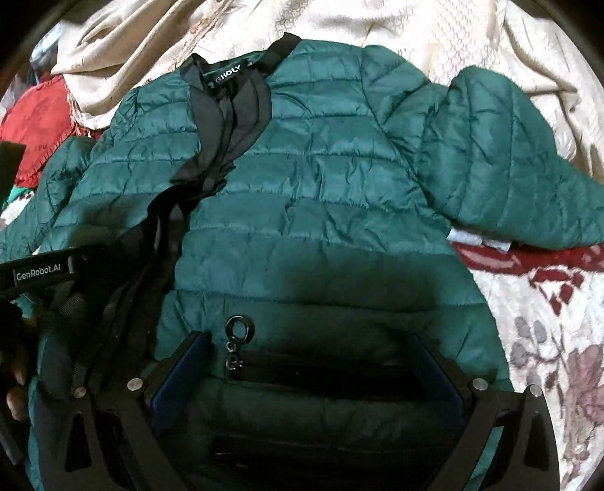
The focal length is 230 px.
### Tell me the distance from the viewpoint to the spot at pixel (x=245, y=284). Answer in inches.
Somewhere near 4.3 in.

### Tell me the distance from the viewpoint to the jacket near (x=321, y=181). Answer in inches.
Somewhere near 7.0 in.

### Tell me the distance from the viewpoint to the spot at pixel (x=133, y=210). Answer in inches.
Somewhere near 6.5 in.

